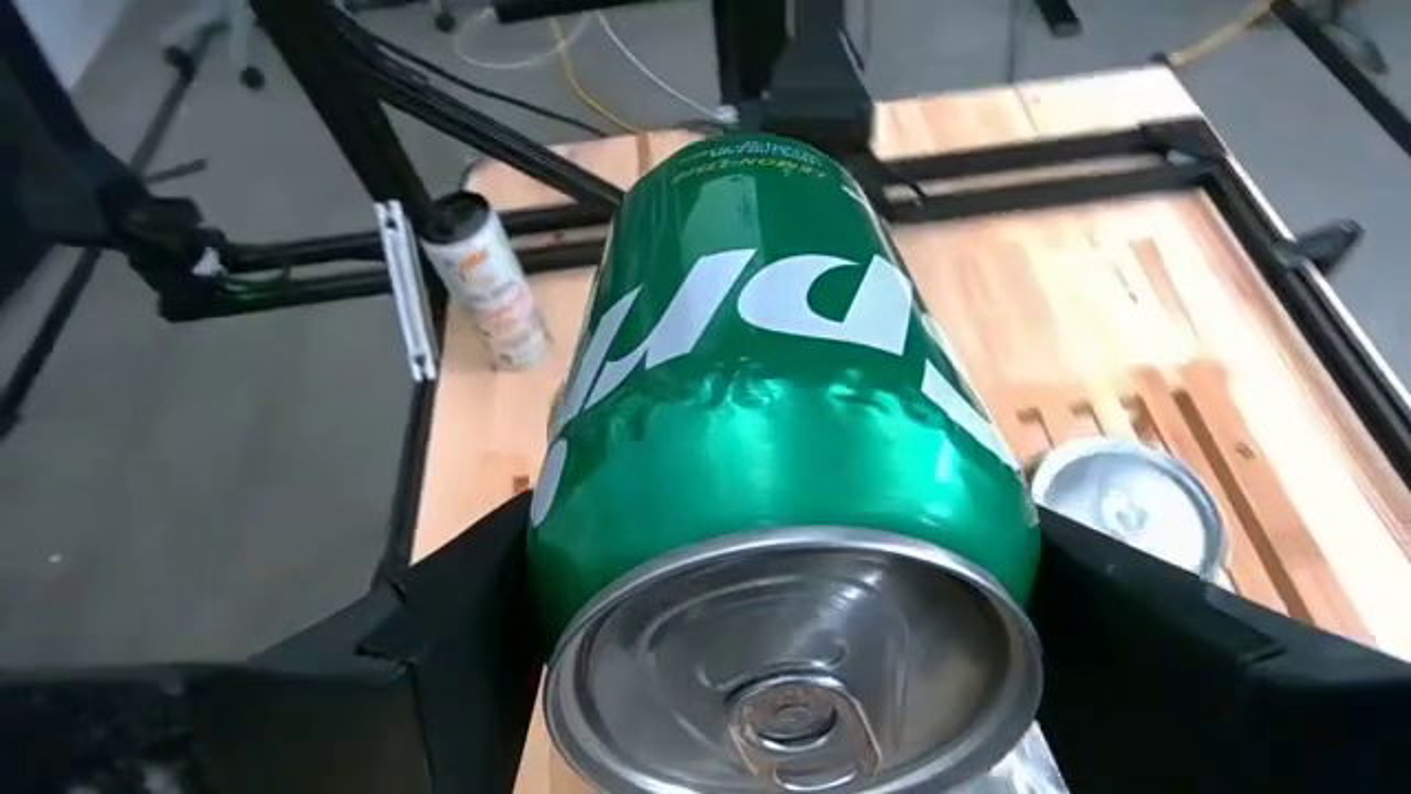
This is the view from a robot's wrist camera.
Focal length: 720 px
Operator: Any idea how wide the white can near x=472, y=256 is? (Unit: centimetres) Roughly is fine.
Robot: Best guess: 6 centimetres.
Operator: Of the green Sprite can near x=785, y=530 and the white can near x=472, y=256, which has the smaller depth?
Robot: Pretty sure it's the green Sprite can.
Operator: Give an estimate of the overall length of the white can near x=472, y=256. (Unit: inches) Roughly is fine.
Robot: That's around 6 inches.
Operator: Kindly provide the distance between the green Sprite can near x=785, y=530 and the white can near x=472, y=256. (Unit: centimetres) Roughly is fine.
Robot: Looks like 49 centimetres.
